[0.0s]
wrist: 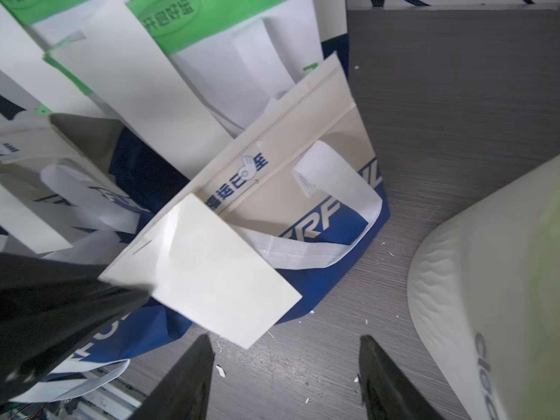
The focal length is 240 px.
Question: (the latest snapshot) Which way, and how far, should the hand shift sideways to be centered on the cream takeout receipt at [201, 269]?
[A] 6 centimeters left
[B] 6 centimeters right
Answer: A

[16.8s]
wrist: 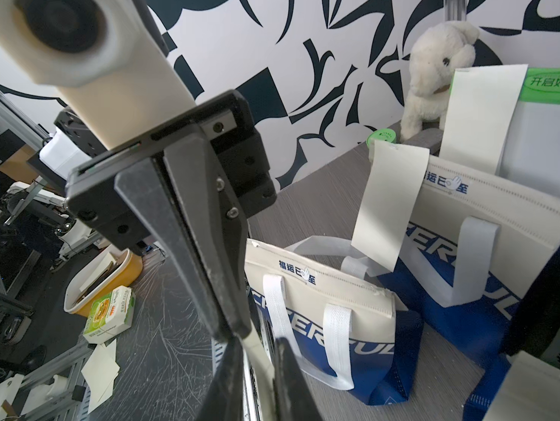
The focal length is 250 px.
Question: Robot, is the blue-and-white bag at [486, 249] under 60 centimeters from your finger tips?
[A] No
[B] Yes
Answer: B

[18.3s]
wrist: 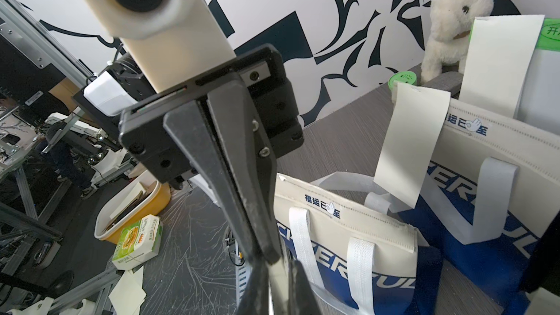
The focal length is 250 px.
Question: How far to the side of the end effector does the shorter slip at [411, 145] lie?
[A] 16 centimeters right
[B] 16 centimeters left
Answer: A

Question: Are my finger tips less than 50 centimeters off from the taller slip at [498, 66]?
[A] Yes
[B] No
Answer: A

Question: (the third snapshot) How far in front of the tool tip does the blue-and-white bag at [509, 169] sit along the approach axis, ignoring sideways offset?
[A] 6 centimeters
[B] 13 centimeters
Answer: B

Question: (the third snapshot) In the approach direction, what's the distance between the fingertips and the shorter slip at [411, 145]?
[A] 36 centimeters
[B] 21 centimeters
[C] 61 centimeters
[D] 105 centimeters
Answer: B

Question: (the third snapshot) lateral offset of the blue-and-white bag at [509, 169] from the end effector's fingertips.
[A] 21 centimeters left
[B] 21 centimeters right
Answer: B

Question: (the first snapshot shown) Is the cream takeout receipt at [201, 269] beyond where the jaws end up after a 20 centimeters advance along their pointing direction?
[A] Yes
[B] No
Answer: B

